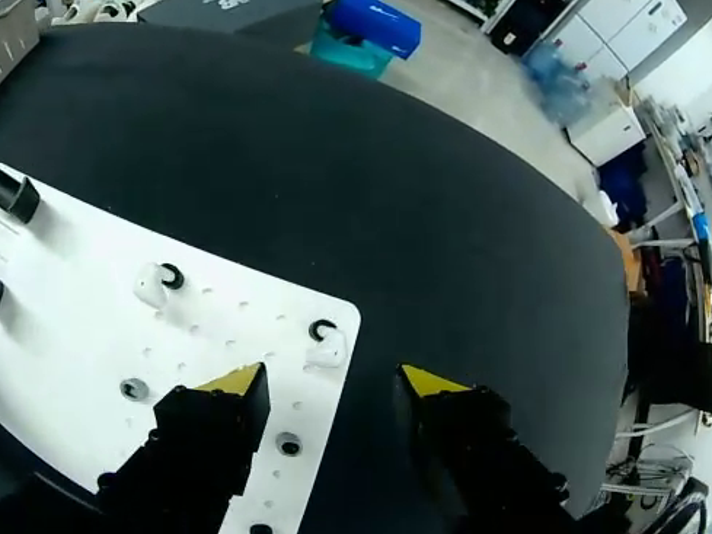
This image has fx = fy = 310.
Depth to the board at (77, 323), please. I need it in millimeters.
109 millimeters
What depth would a depth sensor at the camera report for point (287, 456)? I need it in millimeters.
123 millimeters
point (206, 284) further than 290 millimeters from cam
(yes/no)
No
Which one's nearer, point (399, 482) or point (213, 396)?
Point (213, 396)
